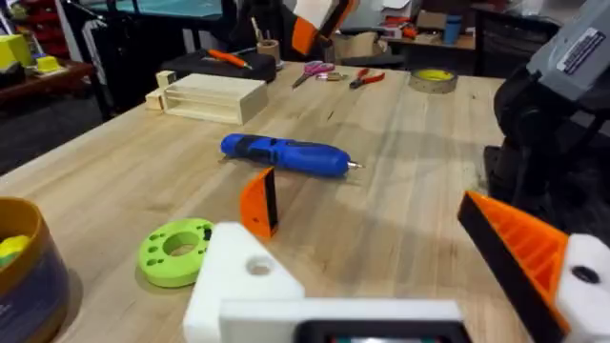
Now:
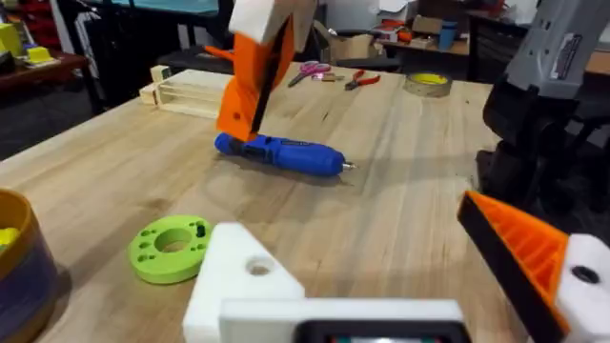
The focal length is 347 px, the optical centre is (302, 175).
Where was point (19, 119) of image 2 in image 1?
[31, 127]
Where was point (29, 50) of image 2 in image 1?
[38, 60]
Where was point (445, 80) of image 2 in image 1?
[451, 76]
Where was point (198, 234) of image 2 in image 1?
[206, 238]
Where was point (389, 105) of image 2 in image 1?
[394, 103]
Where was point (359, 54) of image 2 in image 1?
[363, 52]
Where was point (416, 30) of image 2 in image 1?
[420, 25]
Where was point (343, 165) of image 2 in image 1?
[349, 164]
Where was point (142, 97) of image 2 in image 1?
[148, 103]
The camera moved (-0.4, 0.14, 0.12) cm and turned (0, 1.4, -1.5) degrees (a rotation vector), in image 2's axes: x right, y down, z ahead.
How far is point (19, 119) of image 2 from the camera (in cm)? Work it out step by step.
In image 1: (31, 127)
Lens distortion: small
With the camera's turn undone = (31, 127) rotated by (0, -1.4, 1.5) degrees = (18, 119)
Parallax in x = 18 - 19 = -1 px, too small to triangulate
Depth by eye: about 266.1 cm
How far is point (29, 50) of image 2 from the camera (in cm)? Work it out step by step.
In image 1: (38, 60)
Lens distortion: small
With the camera's turn undone = (38, 60) rotated by (0, -1.4, 1.5) degrees = (28, 51)
Parallax in x = 28 - 29 = -1 px, too small to triangulate
Depth by eye: about 131.8 cm
